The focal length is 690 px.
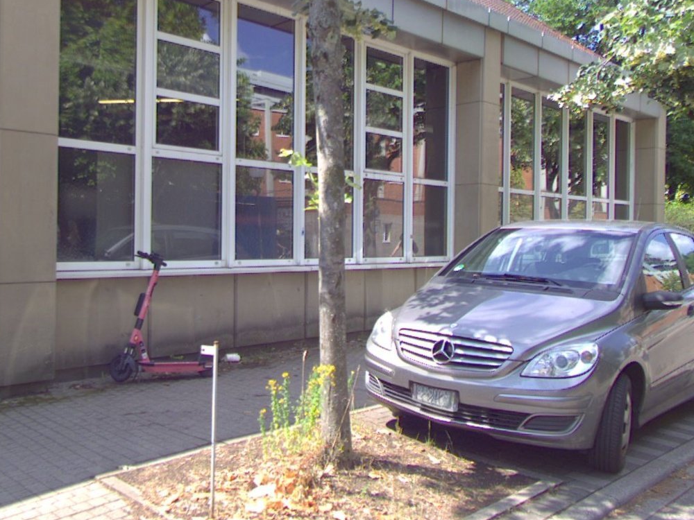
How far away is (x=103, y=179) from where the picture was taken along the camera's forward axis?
21.9 ft

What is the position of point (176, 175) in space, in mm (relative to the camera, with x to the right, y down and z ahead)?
(-1862, -898, 7321)

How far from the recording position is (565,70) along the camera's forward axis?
1282cm

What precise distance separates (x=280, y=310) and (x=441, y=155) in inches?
193

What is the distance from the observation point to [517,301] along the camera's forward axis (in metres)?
5.00

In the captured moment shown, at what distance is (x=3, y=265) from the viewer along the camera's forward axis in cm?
531

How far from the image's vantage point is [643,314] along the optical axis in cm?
510

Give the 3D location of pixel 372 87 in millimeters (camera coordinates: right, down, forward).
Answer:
(331, -2339, 9778)

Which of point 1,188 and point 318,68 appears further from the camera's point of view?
point 1,188

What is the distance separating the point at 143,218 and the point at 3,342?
2.02m

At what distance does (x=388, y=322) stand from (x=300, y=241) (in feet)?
11.5

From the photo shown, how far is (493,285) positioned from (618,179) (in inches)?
534

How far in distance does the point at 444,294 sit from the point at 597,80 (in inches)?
235

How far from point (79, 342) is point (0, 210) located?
1525 mm

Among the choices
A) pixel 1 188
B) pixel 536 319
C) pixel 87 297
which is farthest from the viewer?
pixel 87 297

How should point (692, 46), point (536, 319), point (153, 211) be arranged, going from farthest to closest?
1. point (692, 46)
2. point (153, 211)
3. point (536, 319)

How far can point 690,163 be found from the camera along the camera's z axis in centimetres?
3785

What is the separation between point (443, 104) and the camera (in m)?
11.7

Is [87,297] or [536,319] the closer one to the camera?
[536,319]

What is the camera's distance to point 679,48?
9.15 m

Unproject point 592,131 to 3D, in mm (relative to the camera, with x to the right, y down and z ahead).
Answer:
(5900, -3061, 18065)

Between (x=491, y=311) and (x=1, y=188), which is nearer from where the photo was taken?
(x=491, y=311)

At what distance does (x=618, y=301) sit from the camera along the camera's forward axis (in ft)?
16.3
